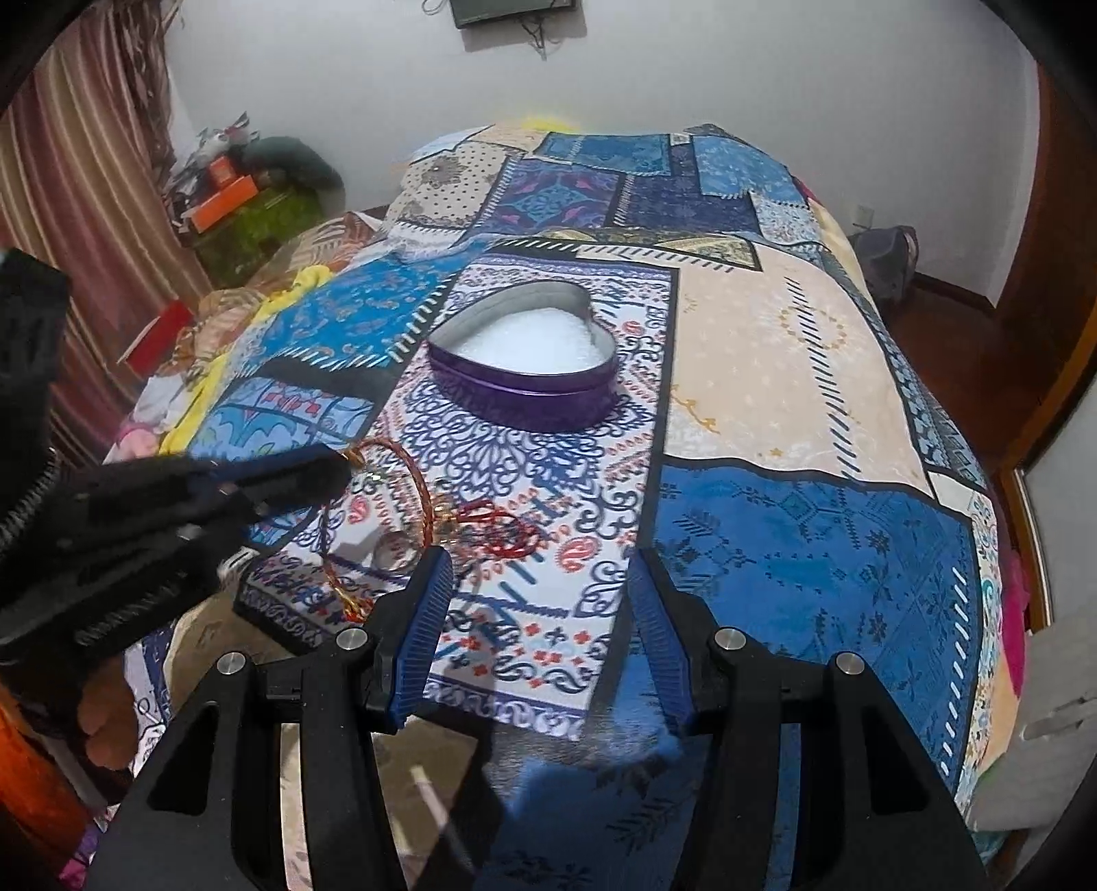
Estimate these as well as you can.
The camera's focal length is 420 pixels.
Prompt: The purple heart-shaped box at (542, 404) less wide than 65 mm? (Y/N)
Response: N

Prompt: What is the true 3D distance from the purple heart-shaped box at (542, 404) to the patchwork bedspread at (801, 486)? (in millimetres) No need to be exact. Tell me briefly.
Response: Looks like 128 mm.

Prompt: what is distance of the patchwork bedspread at (801, 486) to the camera
(in millimetres) No need to be exact. Tell me briefly.
Response: 166 mm or so.

